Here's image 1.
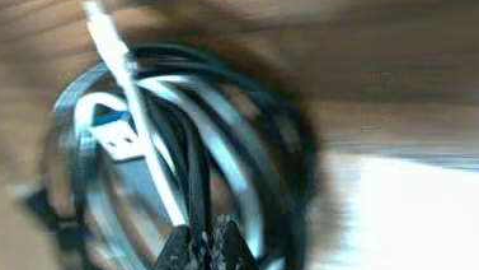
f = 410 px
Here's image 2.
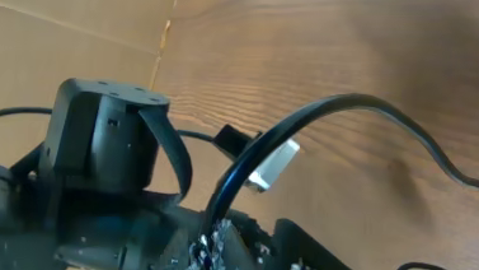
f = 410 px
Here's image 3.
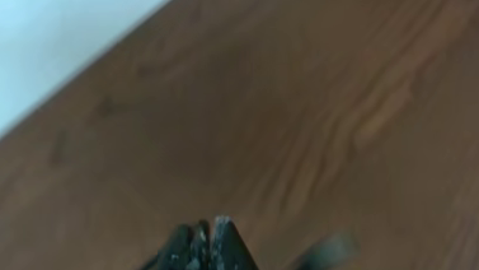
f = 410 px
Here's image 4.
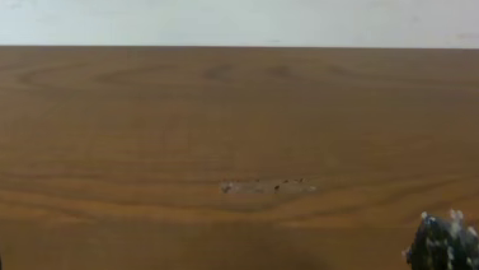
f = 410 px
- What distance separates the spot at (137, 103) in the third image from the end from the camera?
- 24.4 cm
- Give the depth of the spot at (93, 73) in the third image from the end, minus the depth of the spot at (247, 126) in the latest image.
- 42.2 cm
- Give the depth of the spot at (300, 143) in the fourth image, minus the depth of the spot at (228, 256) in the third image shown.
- 34.2 cm
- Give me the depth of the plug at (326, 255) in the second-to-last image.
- 45.1 cm
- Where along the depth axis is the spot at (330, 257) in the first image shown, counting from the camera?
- 12.8 cm
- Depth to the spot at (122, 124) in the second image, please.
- 24.1 cm
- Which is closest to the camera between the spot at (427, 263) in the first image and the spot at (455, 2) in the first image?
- the spot at (455, 2) in the first image
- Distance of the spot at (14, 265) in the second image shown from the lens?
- 21.6 cm
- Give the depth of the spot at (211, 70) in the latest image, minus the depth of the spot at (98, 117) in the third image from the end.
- 30.0 cm
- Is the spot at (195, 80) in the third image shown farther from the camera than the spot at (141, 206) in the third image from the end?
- yep
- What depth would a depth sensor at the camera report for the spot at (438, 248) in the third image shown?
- 44.6 cm
